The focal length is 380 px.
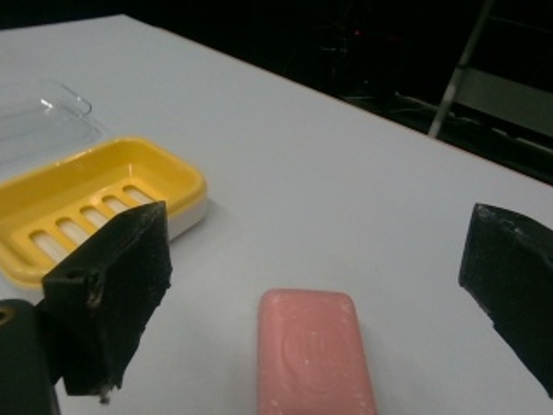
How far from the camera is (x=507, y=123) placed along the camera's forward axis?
1945 millimetres

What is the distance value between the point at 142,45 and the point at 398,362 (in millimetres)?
554

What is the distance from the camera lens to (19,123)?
0.351 meters

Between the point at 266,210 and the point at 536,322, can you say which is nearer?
the point at 536,322

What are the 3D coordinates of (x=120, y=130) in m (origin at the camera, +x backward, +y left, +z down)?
(-0.367, 0.153, -0.075)

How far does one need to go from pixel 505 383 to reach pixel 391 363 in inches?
2.60

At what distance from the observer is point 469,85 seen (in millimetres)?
1619

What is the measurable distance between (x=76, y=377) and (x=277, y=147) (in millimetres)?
329

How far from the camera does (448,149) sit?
425mm

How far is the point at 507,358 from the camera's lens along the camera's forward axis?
224 mm

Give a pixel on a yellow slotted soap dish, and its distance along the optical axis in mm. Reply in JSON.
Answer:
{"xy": [78, 211], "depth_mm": 257}

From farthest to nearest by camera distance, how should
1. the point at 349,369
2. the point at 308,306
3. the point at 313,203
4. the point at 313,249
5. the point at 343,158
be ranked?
the point at 343,158 > the point at 313,203 > the point at 313,249 > the point at 308,306 > the point at 349,369

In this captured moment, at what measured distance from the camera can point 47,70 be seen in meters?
0.456

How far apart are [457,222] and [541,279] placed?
0.904 feet

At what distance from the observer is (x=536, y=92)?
1.473 m

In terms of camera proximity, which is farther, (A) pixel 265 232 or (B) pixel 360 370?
(A) pixel 265 232

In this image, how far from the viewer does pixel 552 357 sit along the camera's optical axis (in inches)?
2.60

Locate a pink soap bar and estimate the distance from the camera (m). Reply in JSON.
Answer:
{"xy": [313, 358], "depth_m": 0.177}

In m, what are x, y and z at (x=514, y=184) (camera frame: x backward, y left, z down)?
(-0.384, -0.245, -0.024)
